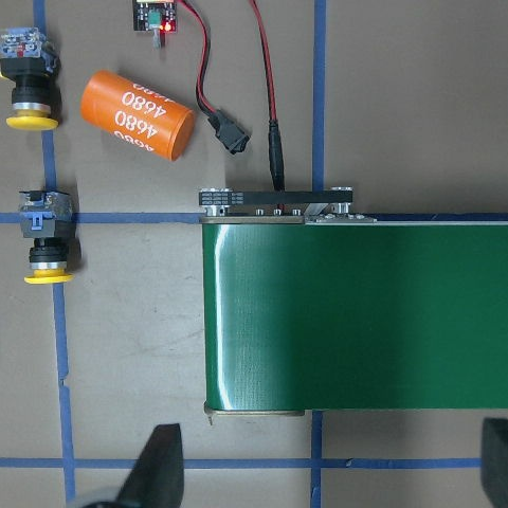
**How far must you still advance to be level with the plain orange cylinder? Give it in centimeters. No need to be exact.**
24

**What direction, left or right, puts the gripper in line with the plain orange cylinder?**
left

